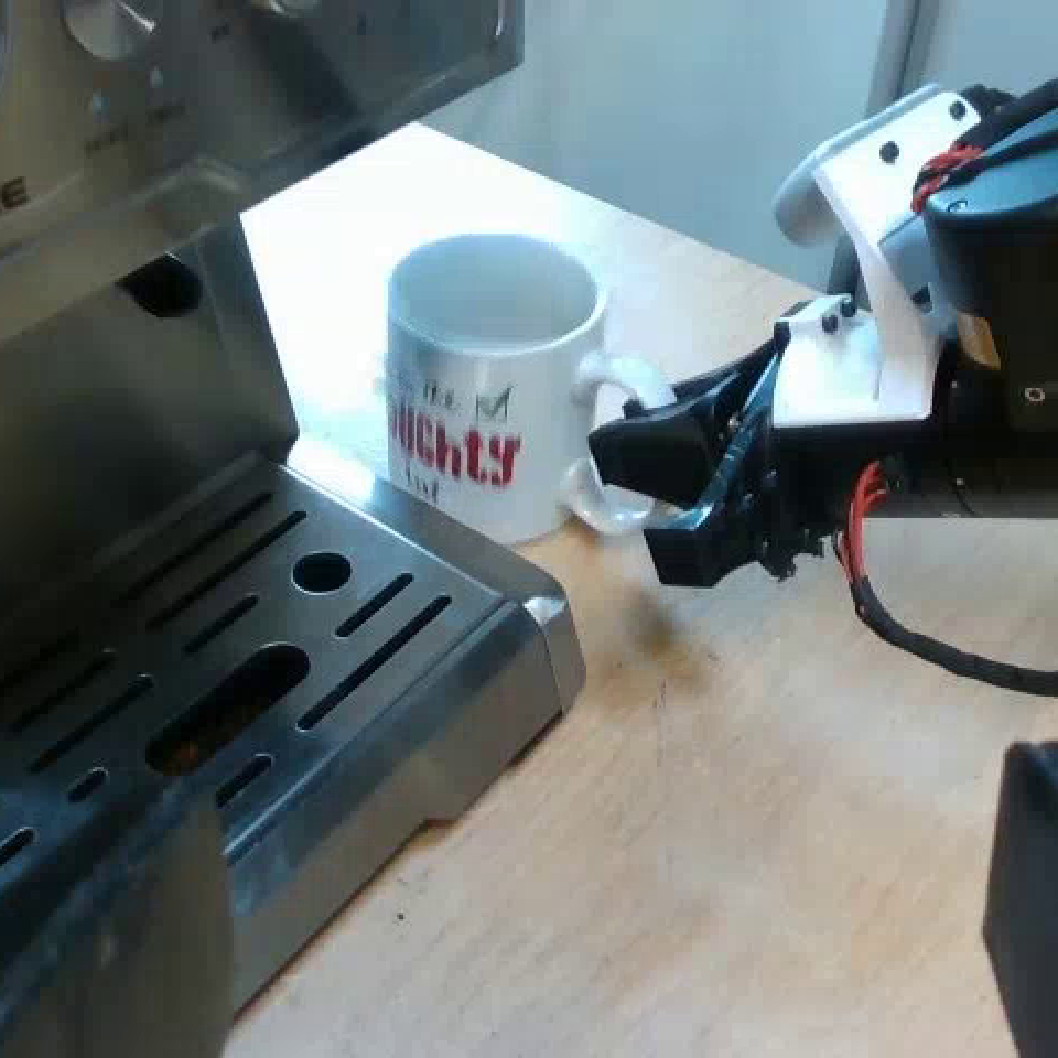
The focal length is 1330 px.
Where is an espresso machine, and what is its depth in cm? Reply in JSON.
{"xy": [45, 265], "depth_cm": 22.9}
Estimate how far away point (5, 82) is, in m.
0.208
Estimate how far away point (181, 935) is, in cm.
10.6
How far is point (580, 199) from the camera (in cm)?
71.4
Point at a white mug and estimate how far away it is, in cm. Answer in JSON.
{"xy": [486, 386], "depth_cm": 45.9}
